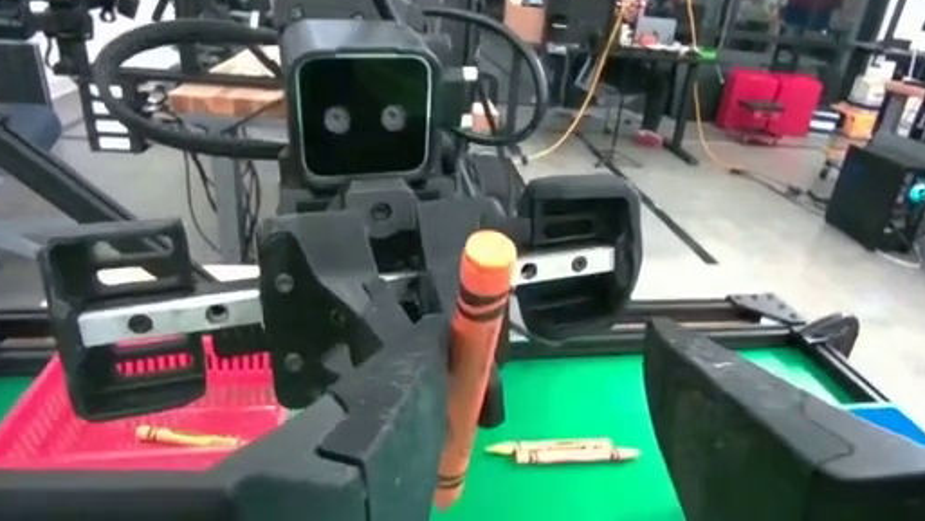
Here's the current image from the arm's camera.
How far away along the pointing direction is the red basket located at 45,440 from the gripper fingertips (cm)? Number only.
19.2

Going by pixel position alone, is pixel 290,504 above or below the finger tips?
below

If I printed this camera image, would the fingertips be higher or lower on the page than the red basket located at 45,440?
higher

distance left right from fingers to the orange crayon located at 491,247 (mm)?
left: 13

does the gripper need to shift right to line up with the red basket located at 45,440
no

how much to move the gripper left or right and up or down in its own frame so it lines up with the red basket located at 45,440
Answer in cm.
left: 28.8, down: 17.7

